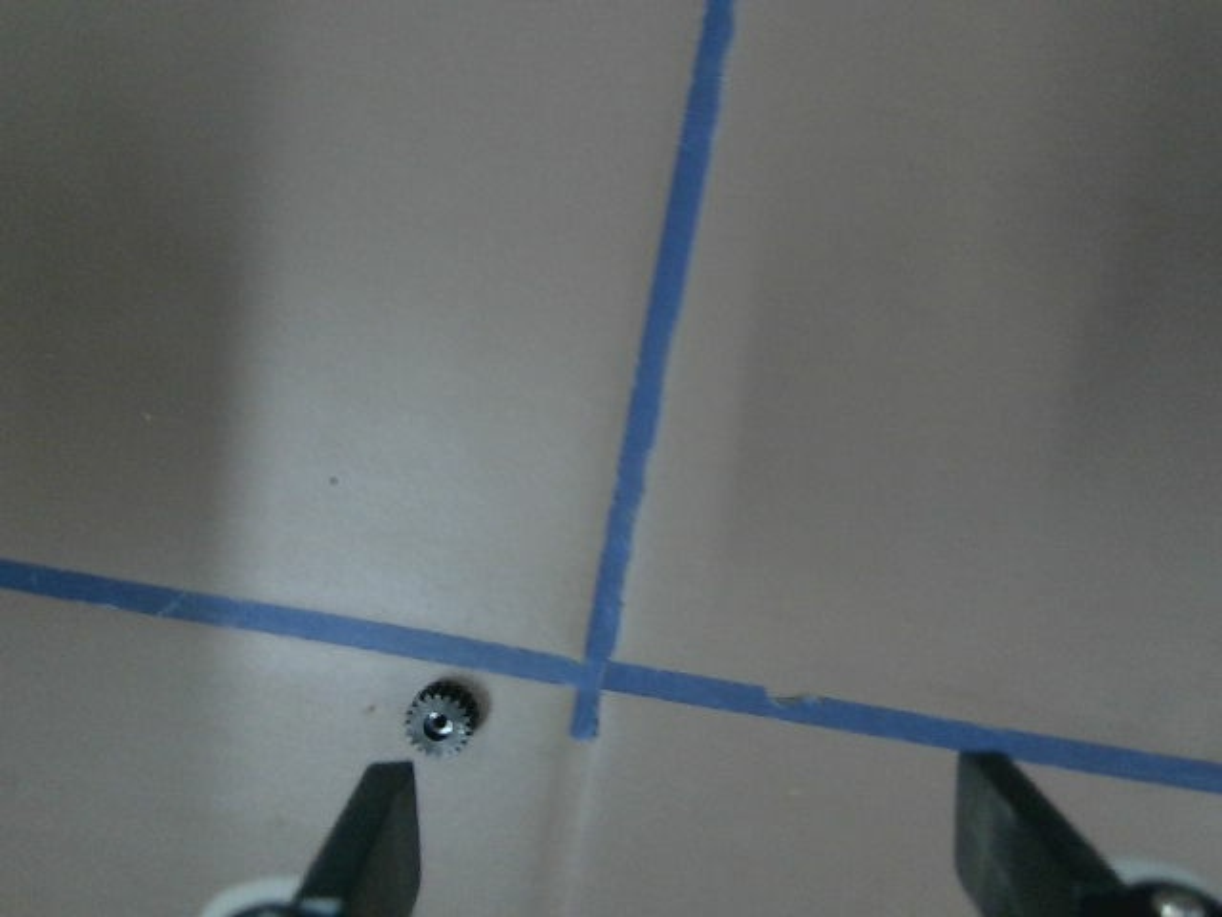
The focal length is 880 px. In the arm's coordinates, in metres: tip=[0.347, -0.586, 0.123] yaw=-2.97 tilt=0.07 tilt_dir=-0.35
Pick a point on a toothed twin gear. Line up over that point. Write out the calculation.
Toothed twin gear: pixel (443, 715)
Where the gripper would land: (677, 621)
Gap right in the picture ~ -0.074 m
Gap up in the picture ~ -0.029 m
Picture right, in the arm's axes = (cos(yaw), sin(yaw)) = (cos(-2.97), sin(-2.97)) = (-0.985, -0.171)
Picture up, in the arm's axes = (-sin(yaw), cos(yaw)) = (0.171, -0.985)
Move = gap right * picture right + gap up * picture up = -0.074 * (-0.985, -0.171) + (-0.029) * (0.171, -0.985) = (0.068, 0.041) m
New position = tip + move = (0.347, -0.586) + (0.068, 0.041) = (0.415, -0.545) m
Length of the move = sqrt(0.068**2 + 0.041**2) = 0.079 m
Lined up before moving (within 0.02 m)? 0.079 >= 0.02, so no
